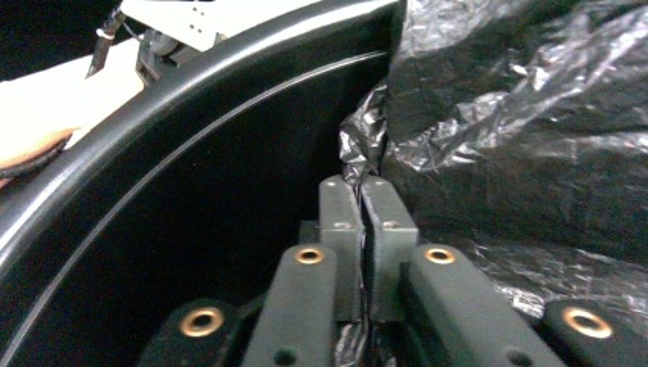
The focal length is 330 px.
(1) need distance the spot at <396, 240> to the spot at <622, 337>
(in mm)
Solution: 41 millimetres
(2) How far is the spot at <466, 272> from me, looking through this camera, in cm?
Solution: 6.7 centimetres
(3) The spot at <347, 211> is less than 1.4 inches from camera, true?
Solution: no
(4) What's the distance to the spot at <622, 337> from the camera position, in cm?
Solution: 5.3 centimetres
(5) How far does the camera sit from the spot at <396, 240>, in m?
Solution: 0.078 metres
